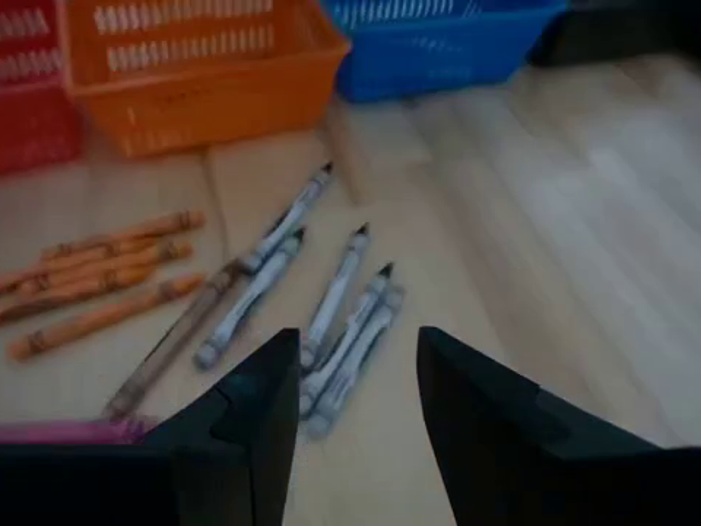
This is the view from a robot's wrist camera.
Q: Which side of the frame should the arm head for if it wants to touch the grey crayon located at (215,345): left or right?
a: right b: left
A: b
Q: Choose true or false: in the wrist camera view, the gripper is to the left of the grey crayon.
a: true b: false
A: b
